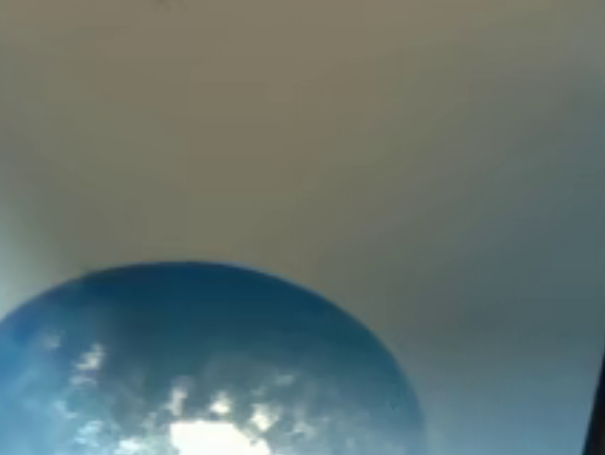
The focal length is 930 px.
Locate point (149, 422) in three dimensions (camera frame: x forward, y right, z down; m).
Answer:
(0.077, -0.013, 0.016)

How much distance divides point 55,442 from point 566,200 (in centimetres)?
4.6

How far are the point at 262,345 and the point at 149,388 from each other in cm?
1.0

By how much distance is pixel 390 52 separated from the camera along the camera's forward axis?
0.067 meters

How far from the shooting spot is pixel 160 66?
0.215ft

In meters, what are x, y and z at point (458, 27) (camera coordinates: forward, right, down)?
(0.067, 0.011, -0.014)

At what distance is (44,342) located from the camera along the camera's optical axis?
7.3 centimetres

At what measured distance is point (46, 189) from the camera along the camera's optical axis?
6.8cm

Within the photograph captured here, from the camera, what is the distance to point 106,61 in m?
0.065

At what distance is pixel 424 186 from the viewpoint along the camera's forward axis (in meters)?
0.071

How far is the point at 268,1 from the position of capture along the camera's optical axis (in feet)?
0.212

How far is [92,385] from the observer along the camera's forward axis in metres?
0.075

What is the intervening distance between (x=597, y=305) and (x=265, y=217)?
0.028 metres

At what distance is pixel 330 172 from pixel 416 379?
0.020m

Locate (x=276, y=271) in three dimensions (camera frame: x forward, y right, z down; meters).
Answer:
(0.073, -0.002, 0.003)

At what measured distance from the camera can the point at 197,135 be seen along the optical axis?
68 mm

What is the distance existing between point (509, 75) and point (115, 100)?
28 mm

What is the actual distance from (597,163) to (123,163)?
0.117ft
